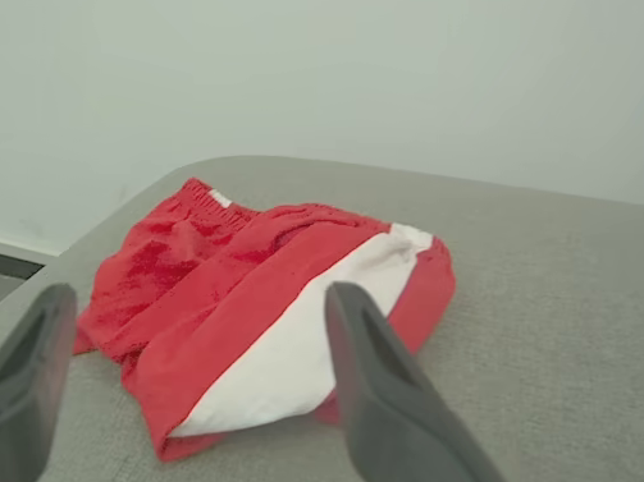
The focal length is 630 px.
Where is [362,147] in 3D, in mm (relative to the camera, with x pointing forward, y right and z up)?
(744, 44, 106)

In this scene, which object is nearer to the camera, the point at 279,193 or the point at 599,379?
the point at 599,379

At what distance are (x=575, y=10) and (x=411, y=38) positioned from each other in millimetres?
149

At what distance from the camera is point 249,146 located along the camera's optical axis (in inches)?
30.54

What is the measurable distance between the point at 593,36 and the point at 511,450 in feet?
1.66

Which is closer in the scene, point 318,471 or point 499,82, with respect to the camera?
point 318,471

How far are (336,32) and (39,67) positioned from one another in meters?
0.40

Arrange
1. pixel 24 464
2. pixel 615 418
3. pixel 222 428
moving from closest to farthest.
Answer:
pixel 24 464 < pixel 222 428 < pixel 615 418

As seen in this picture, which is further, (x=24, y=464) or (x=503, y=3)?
(x=503, y=3)

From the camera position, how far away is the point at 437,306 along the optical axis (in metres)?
0.32

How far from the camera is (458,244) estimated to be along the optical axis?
16.64 inches

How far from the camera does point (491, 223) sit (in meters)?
0.46

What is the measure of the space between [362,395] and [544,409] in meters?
0.23

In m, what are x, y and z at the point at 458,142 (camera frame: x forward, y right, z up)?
(0.719, 0.143, 0.104)

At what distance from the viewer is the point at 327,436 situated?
0.27 metres

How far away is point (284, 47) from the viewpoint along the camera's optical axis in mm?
721

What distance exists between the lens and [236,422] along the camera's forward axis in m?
0.24

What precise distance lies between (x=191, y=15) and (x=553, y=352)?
0.58 metres

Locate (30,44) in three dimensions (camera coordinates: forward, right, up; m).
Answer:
(0.790, -0.387, 0.268)

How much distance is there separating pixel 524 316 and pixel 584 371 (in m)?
0.05

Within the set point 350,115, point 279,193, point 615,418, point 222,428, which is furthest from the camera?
point 350,115

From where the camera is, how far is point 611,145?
0.69 metres

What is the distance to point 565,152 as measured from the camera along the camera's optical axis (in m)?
0.70
